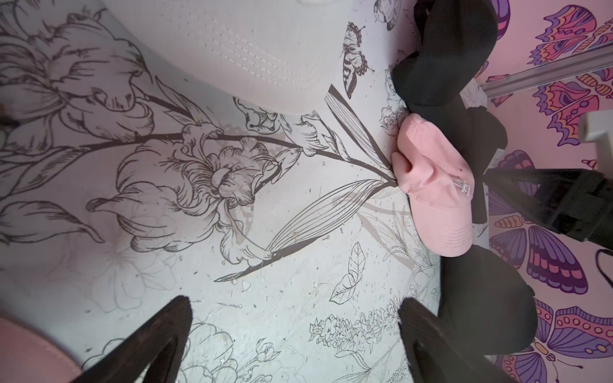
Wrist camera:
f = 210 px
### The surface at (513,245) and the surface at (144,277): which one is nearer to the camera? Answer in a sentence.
Of the surface at (513,245) and the surface at (144,277), nearest the camera position is the surface at (144,277).

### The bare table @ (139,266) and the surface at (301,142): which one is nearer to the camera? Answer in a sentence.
Of the bare table @ (139,266) and the surface at (301,142), nearest the camera position is the bare table @ (139,266).

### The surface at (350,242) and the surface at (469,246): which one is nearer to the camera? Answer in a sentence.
Of the surface at (350,242) and the surface at (469,246), nearest the camera position is the surface at (350,242).

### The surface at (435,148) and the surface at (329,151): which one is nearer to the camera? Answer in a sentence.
Of the surface at (435,148) and the surface at (329,151), nearest the camera position is the surface at (329,151).

